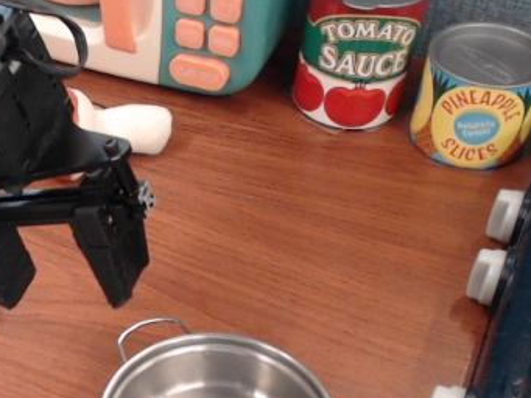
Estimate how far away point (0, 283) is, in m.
0.387
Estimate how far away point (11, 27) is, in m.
0.329
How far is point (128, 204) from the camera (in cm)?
33.6
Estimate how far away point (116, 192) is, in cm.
33.9
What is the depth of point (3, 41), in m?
0.318
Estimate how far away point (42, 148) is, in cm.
34.4
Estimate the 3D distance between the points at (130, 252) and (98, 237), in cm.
3.0
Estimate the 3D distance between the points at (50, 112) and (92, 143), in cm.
2.7
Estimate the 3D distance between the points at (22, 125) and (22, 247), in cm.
7.8
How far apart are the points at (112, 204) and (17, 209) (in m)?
0.041
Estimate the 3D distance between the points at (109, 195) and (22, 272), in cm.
7.9
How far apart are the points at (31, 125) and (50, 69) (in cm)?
2.6
